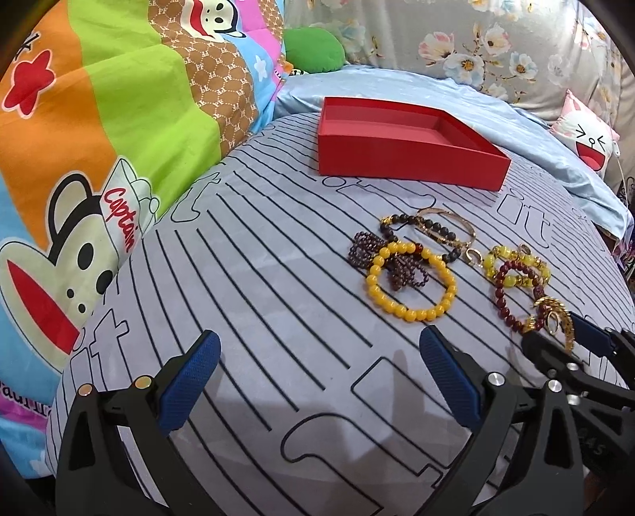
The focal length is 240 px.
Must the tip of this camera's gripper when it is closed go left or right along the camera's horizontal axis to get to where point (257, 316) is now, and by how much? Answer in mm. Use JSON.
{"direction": "left", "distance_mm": 37}

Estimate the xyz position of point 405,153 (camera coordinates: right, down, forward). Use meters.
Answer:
(0.091, -0.108, 0.226)

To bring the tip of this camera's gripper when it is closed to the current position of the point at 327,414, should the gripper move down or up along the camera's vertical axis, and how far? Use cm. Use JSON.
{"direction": "down", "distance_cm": 4.5}

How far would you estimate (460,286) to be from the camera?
0.157m

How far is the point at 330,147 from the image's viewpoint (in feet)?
0.751

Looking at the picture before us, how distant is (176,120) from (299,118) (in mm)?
250

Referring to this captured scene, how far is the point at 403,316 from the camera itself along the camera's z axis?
0.141 m

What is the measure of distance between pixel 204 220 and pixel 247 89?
0.275 metres

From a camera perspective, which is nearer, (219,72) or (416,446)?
(416,446)

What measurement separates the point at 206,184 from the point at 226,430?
242mm

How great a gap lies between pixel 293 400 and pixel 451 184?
270mm

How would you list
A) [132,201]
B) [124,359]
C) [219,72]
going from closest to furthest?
[124,359]
[132,201]
[219,72]

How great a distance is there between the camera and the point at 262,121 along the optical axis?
0.435m

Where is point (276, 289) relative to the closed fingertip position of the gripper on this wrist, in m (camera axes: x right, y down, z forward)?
(-0.027, -0.014, 0.029)

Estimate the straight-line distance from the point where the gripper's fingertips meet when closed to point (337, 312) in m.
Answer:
0.022

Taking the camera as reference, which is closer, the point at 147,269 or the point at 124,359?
the point at 124,359

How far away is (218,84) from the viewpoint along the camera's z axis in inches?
11.32

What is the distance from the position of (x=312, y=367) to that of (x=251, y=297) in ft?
0.200

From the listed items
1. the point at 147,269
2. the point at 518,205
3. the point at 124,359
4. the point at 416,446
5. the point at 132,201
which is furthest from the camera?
the point at 518,205

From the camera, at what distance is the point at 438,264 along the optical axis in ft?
0.531

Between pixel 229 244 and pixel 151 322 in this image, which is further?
pixel 229 244

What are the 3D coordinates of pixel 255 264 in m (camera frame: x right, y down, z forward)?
(-0.045, 0.005, 0.174)

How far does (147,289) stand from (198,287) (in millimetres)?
48

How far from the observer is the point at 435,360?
9.0cm

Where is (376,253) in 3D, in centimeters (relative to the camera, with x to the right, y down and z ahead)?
(4.3, -0.3, 17.3)

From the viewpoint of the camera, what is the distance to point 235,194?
0.762 feet

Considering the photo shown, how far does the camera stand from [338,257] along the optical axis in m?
0.178
